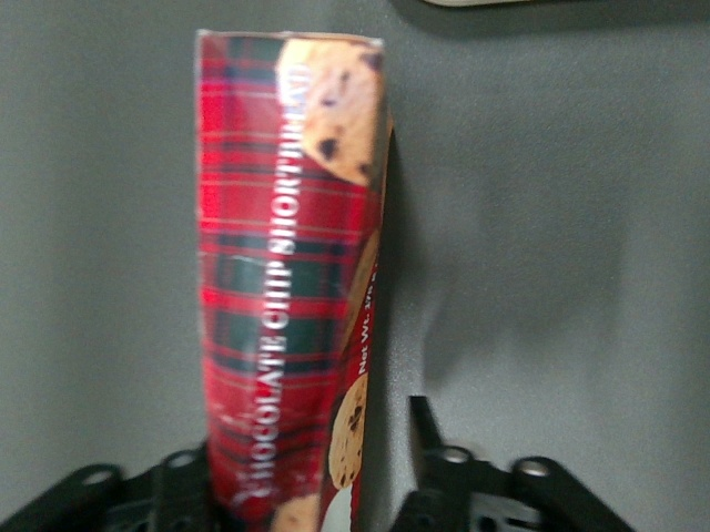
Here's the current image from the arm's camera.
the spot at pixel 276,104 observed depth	8.5 centimetres
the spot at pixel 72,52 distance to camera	18.7 centimetres
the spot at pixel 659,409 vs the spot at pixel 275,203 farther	the spot at pixel 659,409
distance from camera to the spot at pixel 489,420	17.5 centimetres
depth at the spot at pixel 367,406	18.2 centimetres
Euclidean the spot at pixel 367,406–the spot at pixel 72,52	20.0 centimetres
